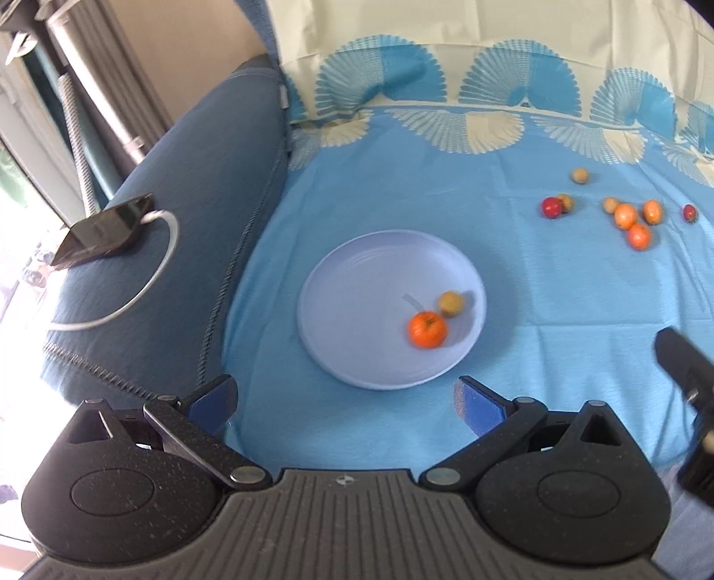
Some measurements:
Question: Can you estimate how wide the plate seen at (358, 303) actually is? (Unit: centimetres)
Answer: Best guess: 19.9 centimetres.

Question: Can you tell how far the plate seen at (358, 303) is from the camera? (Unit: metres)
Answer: I'd estimate 0.369 metres.

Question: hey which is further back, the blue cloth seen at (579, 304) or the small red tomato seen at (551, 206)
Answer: Probably the small red tomato.

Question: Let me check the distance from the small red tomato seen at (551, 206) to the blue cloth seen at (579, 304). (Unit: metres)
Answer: The distance is about 0.149 metres.

